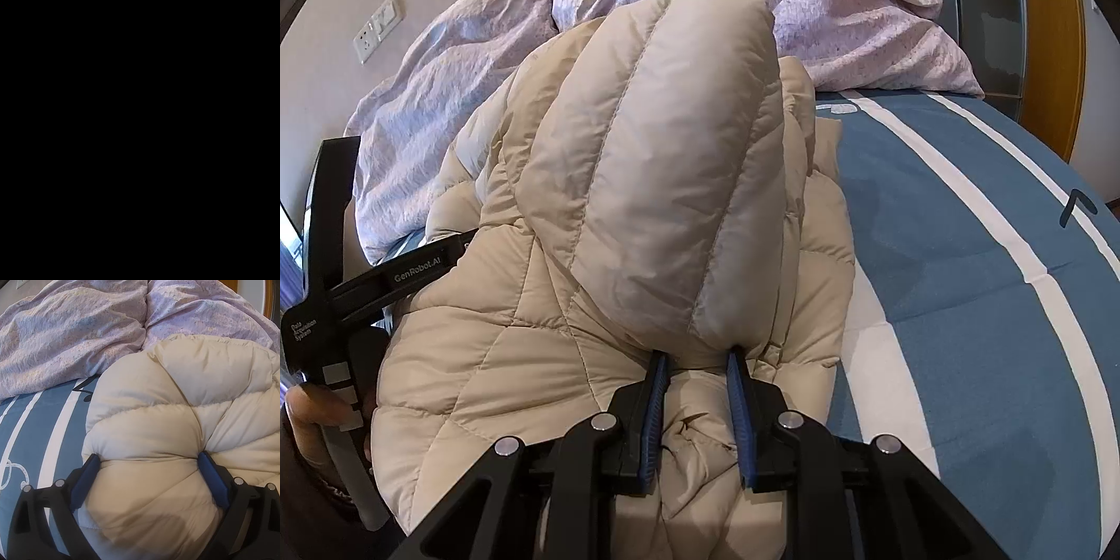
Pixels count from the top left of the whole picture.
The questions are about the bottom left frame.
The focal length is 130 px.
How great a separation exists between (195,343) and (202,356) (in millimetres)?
17

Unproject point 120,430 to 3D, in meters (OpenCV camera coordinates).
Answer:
(-0.014, 0.007, 0.091)

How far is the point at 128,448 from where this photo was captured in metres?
0.09

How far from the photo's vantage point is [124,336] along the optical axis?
0.26 meters

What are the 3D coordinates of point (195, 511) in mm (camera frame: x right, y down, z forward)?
(35, 60, 65)

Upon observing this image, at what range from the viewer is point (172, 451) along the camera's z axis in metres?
0.09

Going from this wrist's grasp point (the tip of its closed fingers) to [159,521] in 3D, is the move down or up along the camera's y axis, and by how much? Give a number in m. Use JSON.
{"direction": "down", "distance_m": 0.027}

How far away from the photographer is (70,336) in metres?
0.24

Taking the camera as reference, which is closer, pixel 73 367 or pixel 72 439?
pixel 72 439

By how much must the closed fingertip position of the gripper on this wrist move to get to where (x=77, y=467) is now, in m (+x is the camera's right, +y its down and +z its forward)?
(-0.089, 0.025, 0.018)

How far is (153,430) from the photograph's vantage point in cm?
8.8

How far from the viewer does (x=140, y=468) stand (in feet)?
0.28

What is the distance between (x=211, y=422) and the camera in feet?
0.32

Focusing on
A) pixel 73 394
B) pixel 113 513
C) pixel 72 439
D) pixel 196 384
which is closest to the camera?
pixel 113 513

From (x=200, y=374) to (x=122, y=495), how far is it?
0.10 m

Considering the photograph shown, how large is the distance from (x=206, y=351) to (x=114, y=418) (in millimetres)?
93

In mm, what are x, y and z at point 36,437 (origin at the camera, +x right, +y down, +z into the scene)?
(-184, 31, 179)

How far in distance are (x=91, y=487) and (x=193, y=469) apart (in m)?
0.08

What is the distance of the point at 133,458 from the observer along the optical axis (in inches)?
3.47

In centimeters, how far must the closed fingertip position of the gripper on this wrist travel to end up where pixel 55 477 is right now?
12.8

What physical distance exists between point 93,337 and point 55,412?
0.624 ft

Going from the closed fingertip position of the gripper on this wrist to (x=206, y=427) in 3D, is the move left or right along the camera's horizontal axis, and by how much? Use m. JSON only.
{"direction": "right", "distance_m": 0.045}

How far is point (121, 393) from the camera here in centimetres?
9.8

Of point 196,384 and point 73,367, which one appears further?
point 73,367

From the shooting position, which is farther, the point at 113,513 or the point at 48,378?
the point at 48,378

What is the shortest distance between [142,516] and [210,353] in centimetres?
12.9

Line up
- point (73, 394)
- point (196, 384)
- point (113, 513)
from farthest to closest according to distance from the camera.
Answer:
point (73, 394), point (196, 384), point (113, 513)
